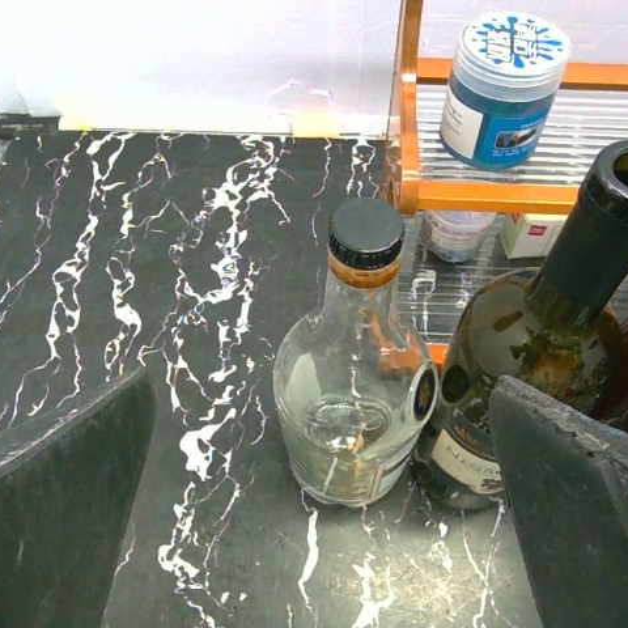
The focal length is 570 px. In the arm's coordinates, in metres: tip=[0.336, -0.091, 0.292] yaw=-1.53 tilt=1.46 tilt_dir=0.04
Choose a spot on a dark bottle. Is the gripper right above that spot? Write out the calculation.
Dark bottle: pixel (535, 334)
Where the gripper would land: (317, 570)
Error right in the image: about 0.090 m
Error up in the image: about 0.058 m
Image right, in the arm's axes = (cos(yaw), sin(yaw)) = (cos(-1.53), sin(-1.53)) = (0.041, -0.999)
Image up, in the arm's axes = (-sin(yaw), cos(yaw)) = (0.999, 0.041)
Move = error right * image right + error up * image up = 0.090 * (0.041, -0.999) + 0.058 * (0.999, 0.041) = (0.062, -0.088) m
Target = tip + move = (0.336, -0.091) + (0.062, -0.088) = (0.398, -0.179) m
Distance to move = sqrt(0.062^2 + (-0.088)^2) = 0.108 m
Lined up (within 0.02 m)? 0.108 >= 0.02, so no
